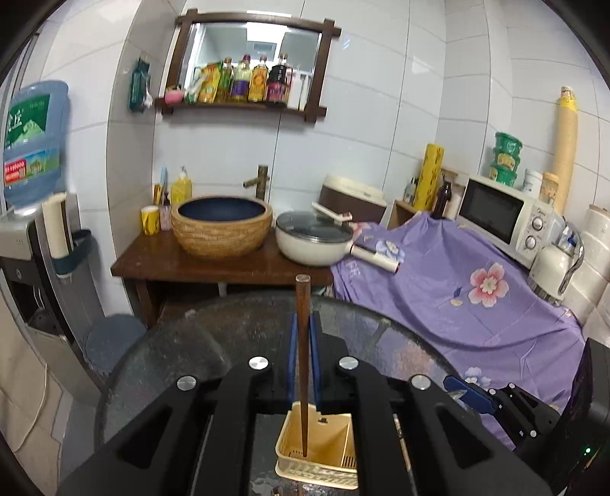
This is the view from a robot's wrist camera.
- 0.25 m: is pixel [374, 362] farther than that from the camera? Answer yes or no.
- Yes
- In this picture, how far from the camera is pixel [176, 218]?
- ~0.687 m
- depth of pixel [459, 361]
- ~0.590 m
- Compute the depth of pixel [394, 168] in camera coordinates.
- ~1.160 m
- Find the real distance, not the image one, between pixel [471, 358] and pixel [394, 168].
- ~1.017 m
- From where this photo was taken, how far away is pixel [471, 358]?
- ~0.564 m
